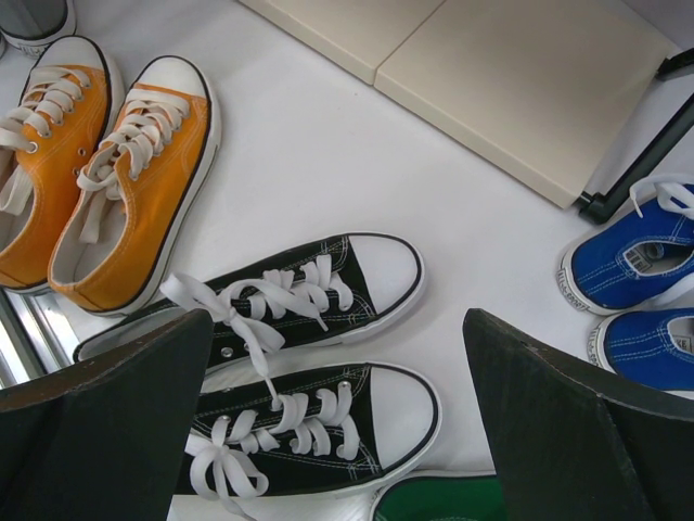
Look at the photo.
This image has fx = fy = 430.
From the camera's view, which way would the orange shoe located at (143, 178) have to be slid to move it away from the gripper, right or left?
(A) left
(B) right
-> (A)
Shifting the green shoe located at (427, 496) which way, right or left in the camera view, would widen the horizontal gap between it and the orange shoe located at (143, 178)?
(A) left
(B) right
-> (B)
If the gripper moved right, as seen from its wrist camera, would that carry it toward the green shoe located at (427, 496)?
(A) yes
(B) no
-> (A)
